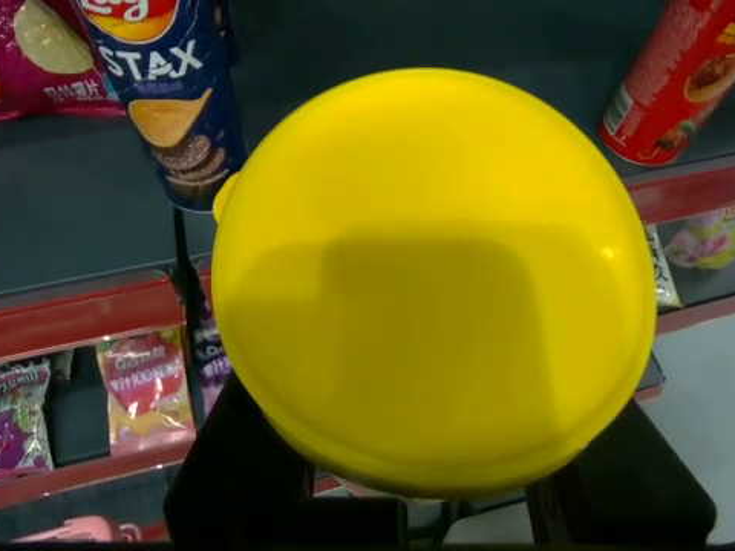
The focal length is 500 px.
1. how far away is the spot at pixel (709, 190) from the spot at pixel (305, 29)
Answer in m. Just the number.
0.371
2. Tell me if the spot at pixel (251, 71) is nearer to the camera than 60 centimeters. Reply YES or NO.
YES
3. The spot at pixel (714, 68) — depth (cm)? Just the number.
32.0
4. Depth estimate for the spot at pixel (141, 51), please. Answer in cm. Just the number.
24.2
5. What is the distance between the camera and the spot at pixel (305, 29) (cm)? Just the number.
45.5
